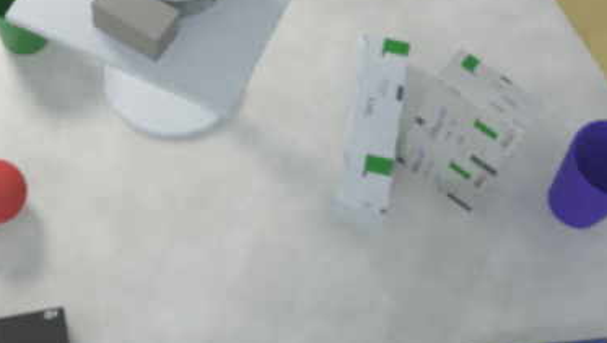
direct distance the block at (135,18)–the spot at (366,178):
30.1 cm
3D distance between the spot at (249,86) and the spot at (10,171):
26.0 cm
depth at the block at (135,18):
85.2 cm
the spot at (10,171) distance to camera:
98.9 cm
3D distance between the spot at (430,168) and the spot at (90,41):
36.7 cm
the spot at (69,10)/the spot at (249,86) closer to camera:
The spot at (69,10)
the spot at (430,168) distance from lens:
107.5 cm
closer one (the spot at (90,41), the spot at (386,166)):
The spot at (90,41)
